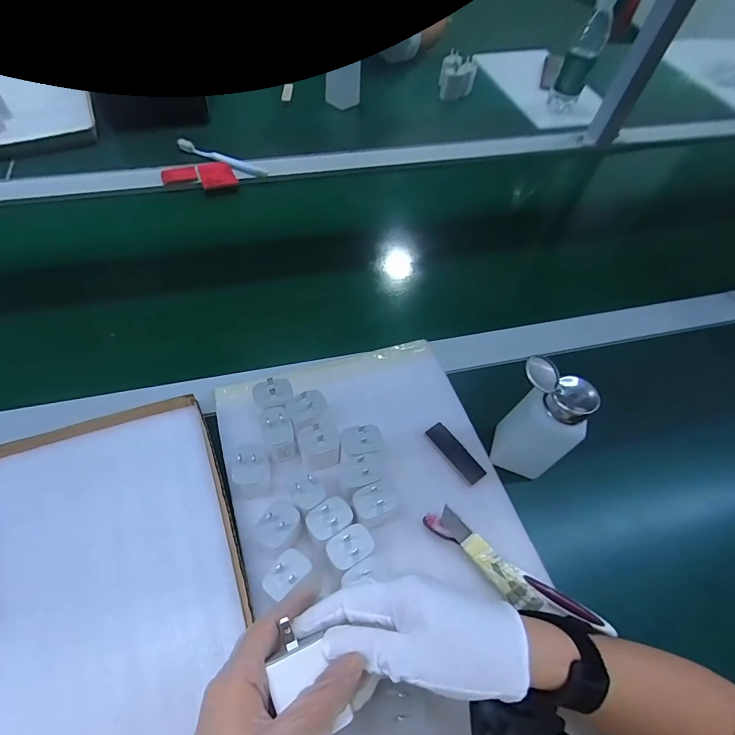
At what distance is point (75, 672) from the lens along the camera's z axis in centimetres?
29.3

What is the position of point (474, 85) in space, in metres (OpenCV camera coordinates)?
(0.224, -0.598, 0.935)

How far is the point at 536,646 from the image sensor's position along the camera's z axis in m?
0.25

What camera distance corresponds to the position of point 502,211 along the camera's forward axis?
44.74 inches

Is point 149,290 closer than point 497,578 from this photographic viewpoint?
No

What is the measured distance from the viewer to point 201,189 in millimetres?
692

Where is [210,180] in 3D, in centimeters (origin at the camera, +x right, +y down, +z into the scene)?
(-26.8, -31.0, 69.2)

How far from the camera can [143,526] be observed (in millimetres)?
365

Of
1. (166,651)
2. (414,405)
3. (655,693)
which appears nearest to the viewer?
(655,693)

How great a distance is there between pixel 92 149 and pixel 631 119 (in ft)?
4.25

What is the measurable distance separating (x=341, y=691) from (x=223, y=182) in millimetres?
724

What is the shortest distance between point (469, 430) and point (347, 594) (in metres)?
0.26

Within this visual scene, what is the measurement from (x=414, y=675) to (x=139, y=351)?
1.942 ft

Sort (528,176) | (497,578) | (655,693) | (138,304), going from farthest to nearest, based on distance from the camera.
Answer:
(528,176)
(138,304)
(497,578)
(655,693)

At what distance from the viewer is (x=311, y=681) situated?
21.3 cm

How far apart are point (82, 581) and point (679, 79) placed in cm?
149.1

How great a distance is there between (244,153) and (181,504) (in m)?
0.78

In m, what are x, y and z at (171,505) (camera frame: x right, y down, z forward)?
(-0.197, 0.140, 0.380)

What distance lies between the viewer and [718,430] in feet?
2.87

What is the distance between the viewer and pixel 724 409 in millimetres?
830

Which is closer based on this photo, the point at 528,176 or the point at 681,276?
the point at 681,276

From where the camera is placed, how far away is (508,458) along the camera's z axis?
49.1 cm

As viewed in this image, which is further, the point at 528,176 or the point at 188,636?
the point at 528,176
